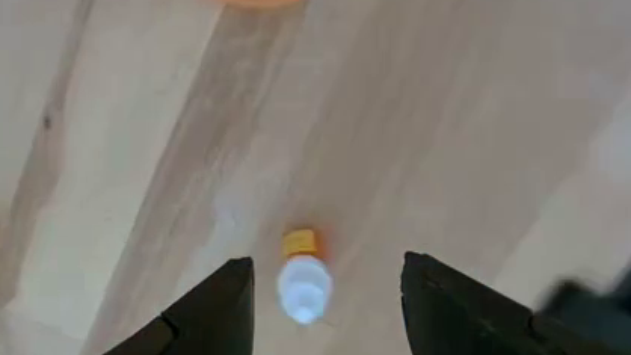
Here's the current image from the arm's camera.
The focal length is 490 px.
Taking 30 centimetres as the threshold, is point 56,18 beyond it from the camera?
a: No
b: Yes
a: No
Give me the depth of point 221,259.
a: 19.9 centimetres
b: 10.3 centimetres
a: 19.9 centimetres
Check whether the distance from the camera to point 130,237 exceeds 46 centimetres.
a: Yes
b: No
b: No
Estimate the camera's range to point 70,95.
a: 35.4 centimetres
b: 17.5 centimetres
b: 17.5 centimetres
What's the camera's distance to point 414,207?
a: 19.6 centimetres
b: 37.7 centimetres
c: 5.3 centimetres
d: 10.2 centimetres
a: 19.6 centimetres
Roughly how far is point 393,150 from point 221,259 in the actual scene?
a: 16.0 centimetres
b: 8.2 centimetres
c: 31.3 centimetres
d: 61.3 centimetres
b: 8.2 centimetres
